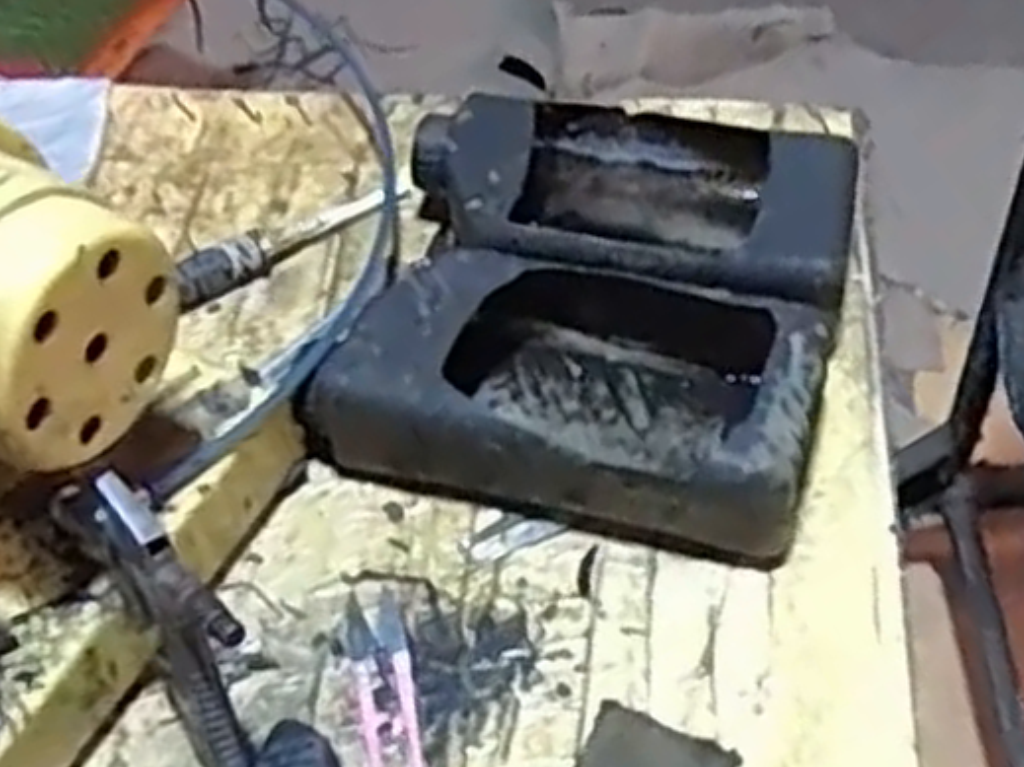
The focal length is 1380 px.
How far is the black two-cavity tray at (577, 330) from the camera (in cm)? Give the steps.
Edge pixels: (311, 377), (806, 487)
True span ~ 24.1 cm
Apparent span = sqrt((806 - 311)**2 + (487 - 377)**2) = 507 px
Depth = focal length * true span / apparent span = 1380 * 24.1 / 507 = 65.6 cm
